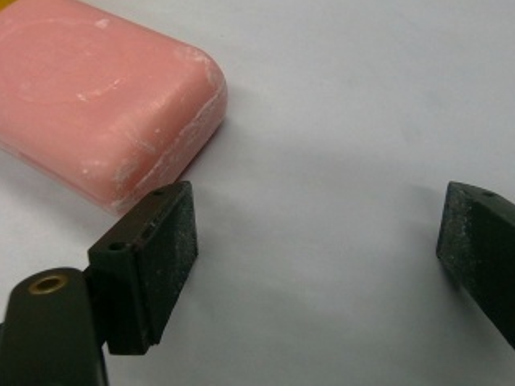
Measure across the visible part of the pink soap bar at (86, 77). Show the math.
True size ≈ 5.1 cm
Endpoints: (37, 165), (120, 19)
Size in the image = √((120 − 37)² + (165 − 19)²) = 168 px
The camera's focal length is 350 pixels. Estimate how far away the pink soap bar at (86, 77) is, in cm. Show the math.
Depth = focal length × true size ÷ size in the image = 350 × 5.1 ÷ 168 = 10.6 cm
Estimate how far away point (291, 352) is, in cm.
9.3
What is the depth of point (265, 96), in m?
0.131
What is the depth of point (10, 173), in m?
0.116
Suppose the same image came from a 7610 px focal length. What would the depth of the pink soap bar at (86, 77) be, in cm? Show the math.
Depth = focal length × true size ÷ size in the image = 7610 × 5.1 ÷ 168 = 231.0 cm
